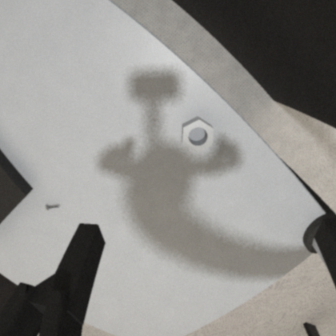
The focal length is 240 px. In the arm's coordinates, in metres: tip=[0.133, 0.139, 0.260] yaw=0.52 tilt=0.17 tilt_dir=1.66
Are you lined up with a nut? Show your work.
Nut: pixel (201, 142)
Spot straight below the gripper: (184, 116)
Error right in the image ≈ 0.020 m
Error up in the image ≈ -0.032 m
Image right, in the arm's axes = (cos(yaw), sin(yaw)) = (cos(0.52), sin(0.52)) = (0.868, 0.497)
Image up, in the arm's axes = (-sin(yaw), cos(yaw)) = (-0.497, 0.868)
Move = error right × image right + error up × image up = 0.020 × (0.868, 0.497) + (-0.032) × (-0.497, 0.868) = (0.033, -0.018) m
Goal = tip + move = (0.133, 0.139) + (0.033, -0.018) = (0.166, 0.121) m
Distance to move = √(0.033² + (-0.018)²) = 0.038 m
Lined up (within 0.02 m)? 0.038 ≥ 0.02, so no
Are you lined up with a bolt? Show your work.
Bolt: pixel (51, 206)
Spot straight below the gripper: (184, 116)
Error right in the image ≈ -0.222 m
Error up in the image ≈ -0.130 m
Image right, in the arm's axes = (cos(yaw), sin(yaw)) = (cos(0.52), sin(0.52)) = (0.868, 0.497)
Image up, in the arm's axes = (-sin(yaw), cos(yaw)) = (-0.497, 0.868)
Move = error right × image right + error up × image up = -0.222 × (0.868, 0.497) + (-0.130) × (-0.497, 0.868) = (-0.128, -0.223) m
Goal = tip + move = (0.133, 0.139) + (-0.128, -0.223) = (0.005, -0.084) m
Distance to move = √((-0.128)² + (-0.223)²) = 0.257 m
Lined up (within 0.02 m)? 0.257 ≥ 0.02, so no
